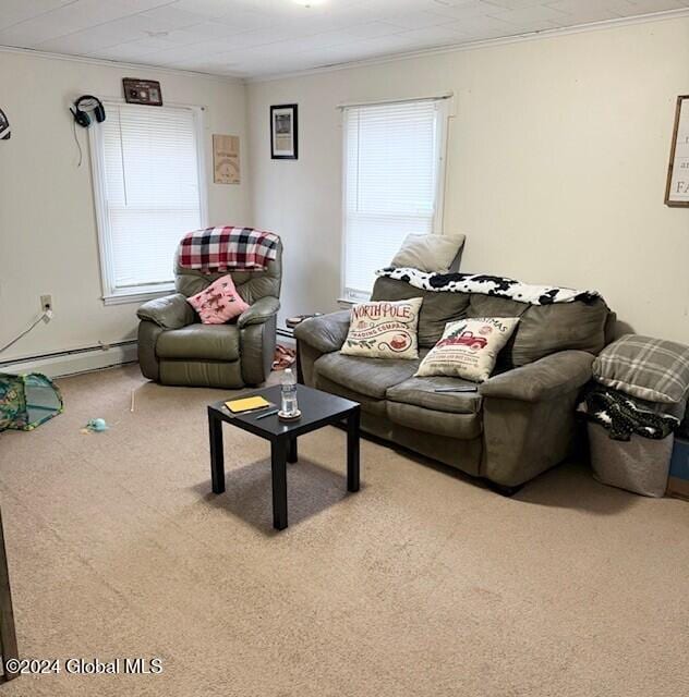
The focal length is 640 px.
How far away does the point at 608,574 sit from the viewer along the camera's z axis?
240cm

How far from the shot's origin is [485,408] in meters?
2.91

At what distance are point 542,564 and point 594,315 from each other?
4.70 feet

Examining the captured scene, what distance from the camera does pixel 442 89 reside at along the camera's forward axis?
4051 mm

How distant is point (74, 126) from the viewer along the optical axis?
447 centimetres

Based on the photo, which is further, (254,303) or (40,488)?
(254,303)

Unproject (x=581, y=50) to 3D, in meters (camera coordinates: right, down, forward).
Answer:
(1.27, -1.60, 3.40)

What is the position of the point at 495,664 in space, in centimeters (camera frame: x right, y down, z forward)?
(46, 97, 195)

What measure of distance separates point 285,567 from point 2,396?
2.21 meters

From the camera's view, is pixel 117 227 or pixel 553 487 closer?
pixel 553 487

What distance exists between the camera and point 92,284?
15.7ft

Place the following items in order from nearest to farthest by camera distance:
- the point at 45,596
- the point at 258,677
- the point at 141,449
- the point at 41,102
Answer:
the point at 258,677, the point at 45,596, the point at 141,449, the point at 41,102

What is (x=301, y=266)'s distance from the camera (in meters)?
5.34

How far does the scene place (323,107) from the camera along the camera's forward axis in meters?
4.84

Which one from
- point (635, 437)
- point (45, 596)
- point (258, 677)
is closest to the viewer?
point (258, 677)

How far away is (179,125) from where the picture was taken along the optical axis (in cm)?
507

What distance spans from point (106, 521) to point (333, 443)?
1.28 metres

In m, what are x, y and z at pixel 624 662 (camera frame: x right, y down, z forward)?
(0.86, 0.97, 1.97)

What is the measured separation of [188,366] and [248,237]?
118 centimetres

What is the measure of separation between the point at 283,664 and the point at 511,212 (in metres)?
2.89

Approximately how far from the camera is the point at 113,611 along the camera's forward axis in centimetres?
217

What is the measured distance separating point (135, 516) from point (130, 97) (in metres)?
3.31
